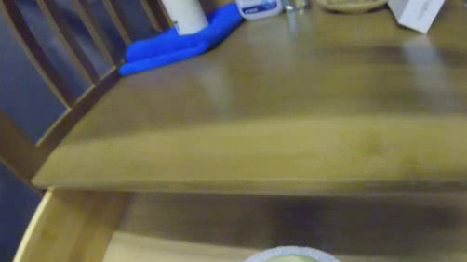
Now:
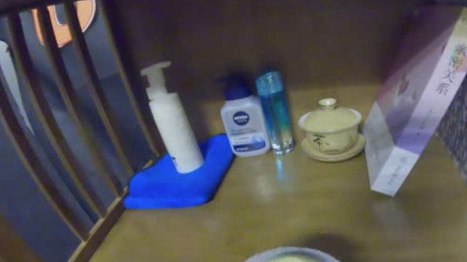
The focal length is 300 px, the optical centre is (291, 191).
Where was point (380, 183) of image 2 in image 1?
[408, 17]
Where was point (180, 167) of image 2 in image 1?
[182, 30]
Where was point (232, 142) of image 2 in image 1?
[240, 6]
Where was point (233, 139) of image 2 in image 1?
[241, 3]
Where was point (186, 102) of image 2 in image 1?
out of view
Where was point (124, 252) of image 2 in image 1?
[111, 112]
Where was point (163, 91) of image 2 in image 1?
out of view
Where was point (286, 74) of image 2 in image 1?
out of view
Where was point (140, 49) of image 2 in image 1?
out of view
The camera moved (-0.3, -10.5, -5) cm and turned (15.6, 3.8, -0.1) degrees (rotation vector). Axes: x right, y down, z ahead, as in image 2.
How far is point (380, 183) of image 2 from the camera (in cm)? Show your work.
Match in image 1: (408, 17)
Lens distortion: too large to triangulate
Depth: about 31.6 cm
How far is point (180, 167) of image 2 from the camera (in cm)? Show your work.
Match in image 1: (182, 30)
Lens distortion: too large to triangulate
Depth: about 40.9 cm
